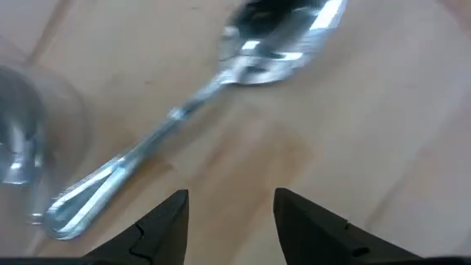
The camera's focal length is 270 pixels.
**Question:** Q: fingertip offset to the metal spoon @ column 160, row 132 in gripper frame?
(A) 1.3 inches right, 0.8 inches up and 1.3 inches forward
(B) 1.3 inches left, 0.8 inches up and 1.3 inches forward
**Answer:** B

